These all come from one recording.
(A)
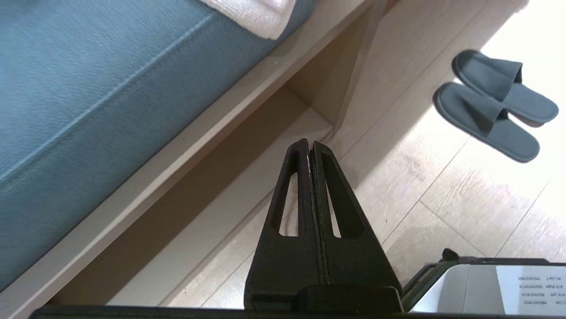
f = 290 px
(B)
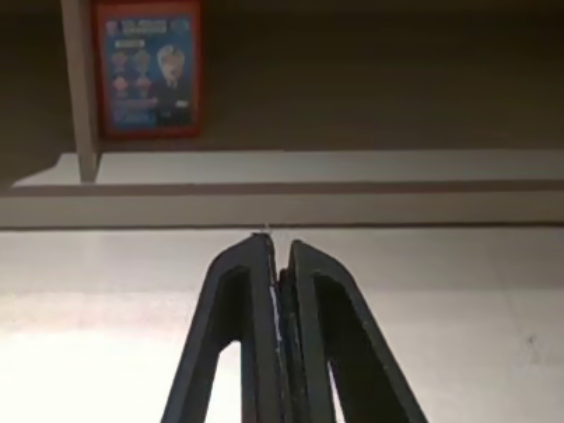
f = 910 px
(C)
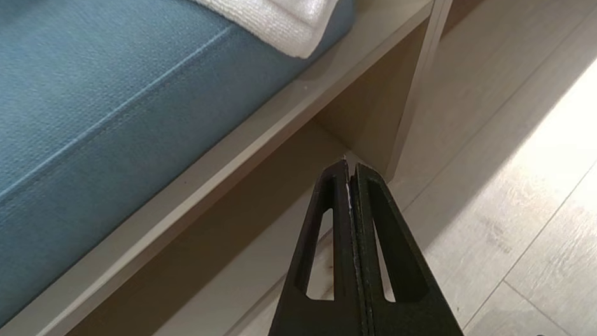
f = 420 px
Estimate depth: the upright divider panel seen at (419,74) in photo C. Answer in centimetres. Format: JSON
{"result_cm": 47.2}
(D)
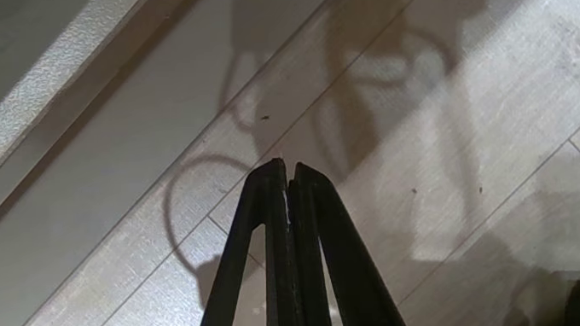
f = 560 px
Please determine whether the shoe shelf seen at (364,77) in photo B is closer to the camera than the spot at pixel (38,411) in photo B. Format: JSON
{"result": false}
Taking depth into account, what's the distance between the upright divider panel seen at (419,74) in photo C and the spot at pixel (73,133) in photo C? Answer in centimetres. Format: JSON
{"result_cm": 36.9}
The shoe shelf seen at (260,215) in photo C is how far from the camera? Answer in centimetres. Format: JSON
{"result_cm": 65.5}
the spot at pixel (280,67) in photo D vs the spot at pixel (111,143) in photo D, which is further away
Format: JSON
{"result": "spot at pixel (280,67) in photo D"}
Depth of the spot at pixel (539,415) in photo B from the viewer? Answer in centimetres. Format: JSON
{"result_cm": 99.8}
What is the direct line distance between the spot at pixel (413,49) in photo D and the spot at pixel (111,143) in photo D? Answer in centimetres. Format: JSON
{"result_cm": 28.7}
